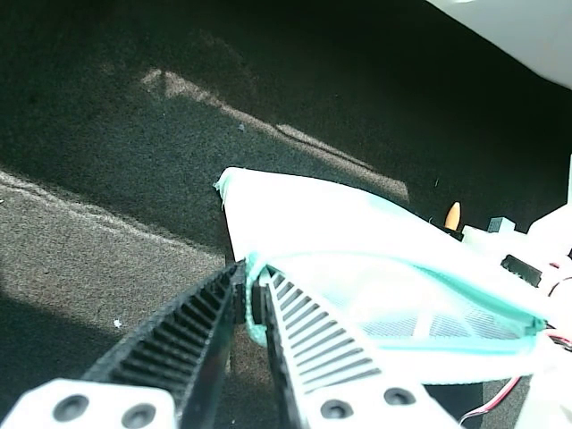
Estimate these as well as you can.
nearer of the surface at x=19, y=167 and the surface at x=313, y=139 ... The surface at x=19, y=167.
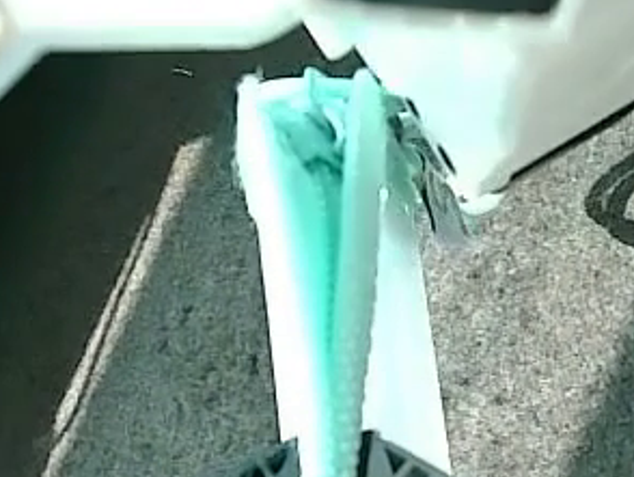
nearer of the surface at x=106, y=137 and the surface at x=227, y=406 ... The surface at x=227, y=406.
